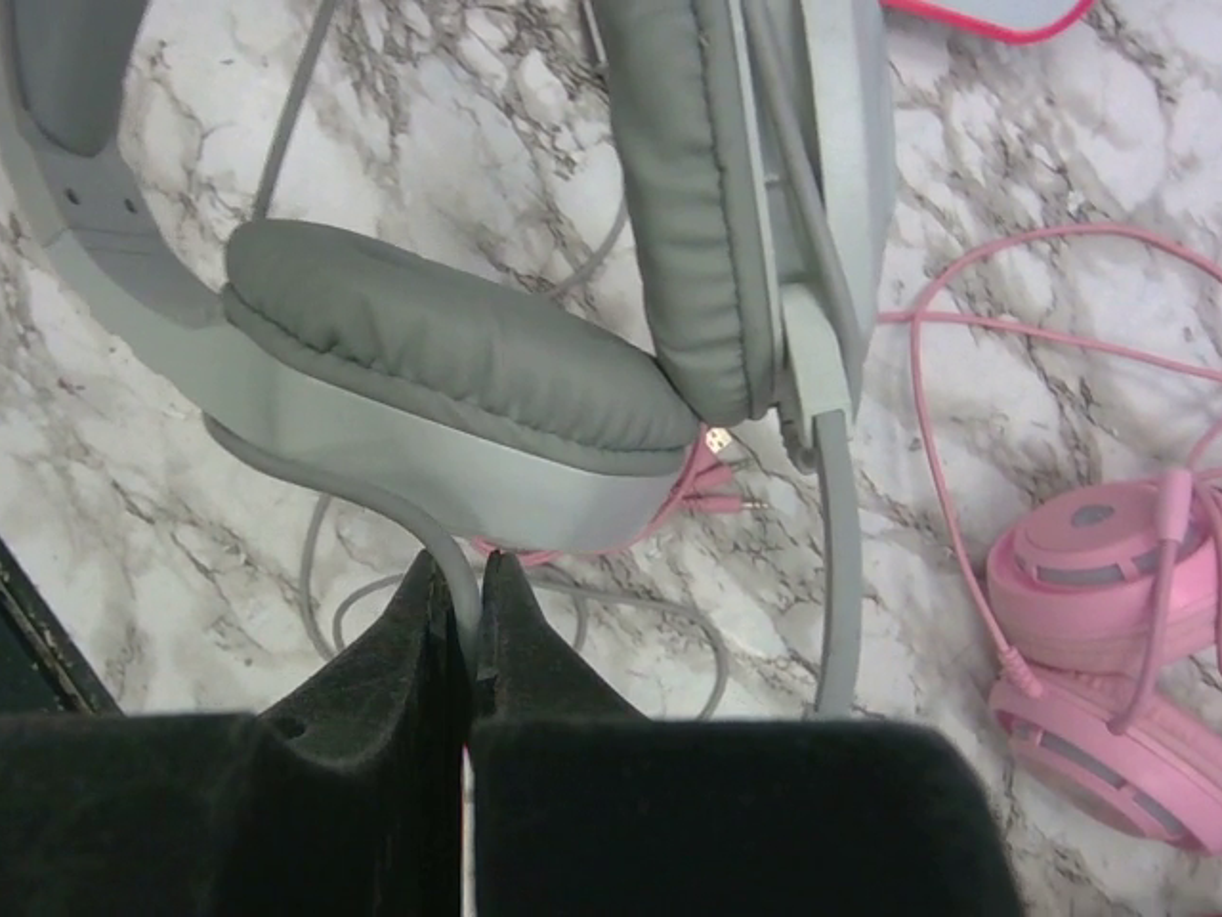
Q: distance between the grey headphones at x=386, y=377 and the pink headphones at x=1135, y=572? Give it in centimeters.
About 33.7 centimeters apart.
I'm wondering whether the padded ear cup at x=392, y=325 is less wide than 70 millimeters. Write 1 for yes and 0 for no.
1
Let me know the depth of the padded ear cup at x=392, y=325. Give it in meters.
Close to 0.154 meters.
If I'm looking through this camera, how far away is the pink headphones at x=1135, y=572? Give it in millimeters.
Depth: 335 millimeters.
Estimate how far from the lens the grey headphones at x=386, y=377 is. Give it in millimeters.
Estimated at 158 millimeters.
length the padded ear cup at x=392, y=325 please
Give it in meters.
close to 0.103 meters
